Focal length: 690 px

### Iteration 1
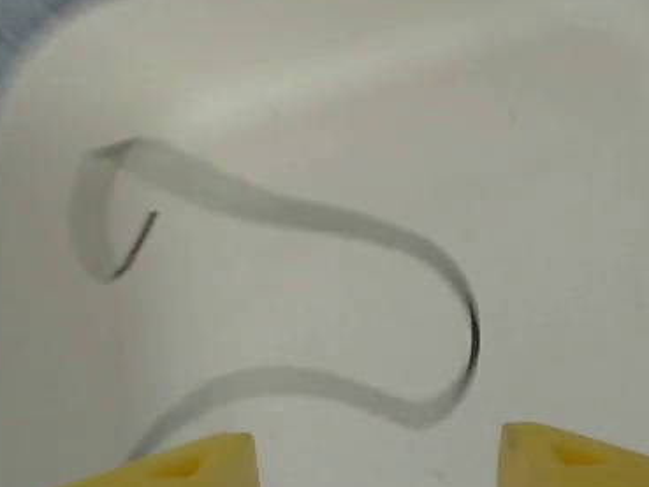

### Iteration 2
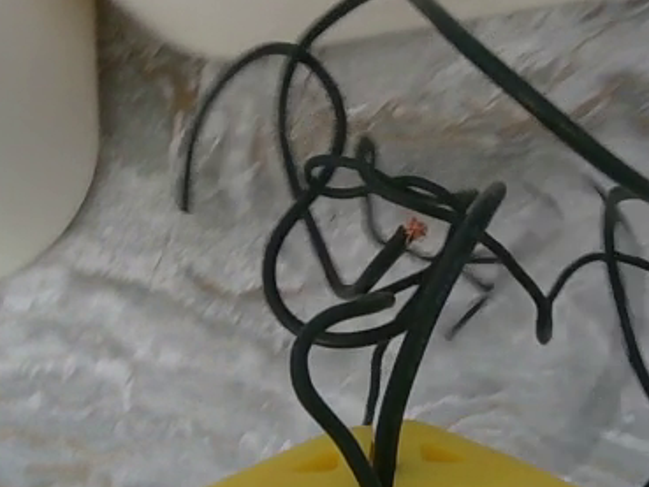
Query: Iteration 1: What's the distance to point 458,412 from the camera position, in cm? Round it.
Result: 24
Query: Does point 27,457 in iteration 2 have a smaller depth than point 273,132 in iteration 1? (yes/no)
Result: Yes.
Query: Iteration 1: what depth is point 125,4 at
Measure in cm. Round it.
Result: 24
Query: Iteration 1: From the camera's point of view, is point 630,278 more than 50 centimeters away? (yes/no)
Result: No.
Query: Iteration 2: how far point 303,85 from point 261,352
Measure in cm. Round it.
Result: 9
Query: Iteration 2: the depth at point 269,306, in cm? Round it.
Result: 22
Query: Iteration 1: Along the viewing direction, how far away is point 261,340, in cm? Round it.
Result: 28
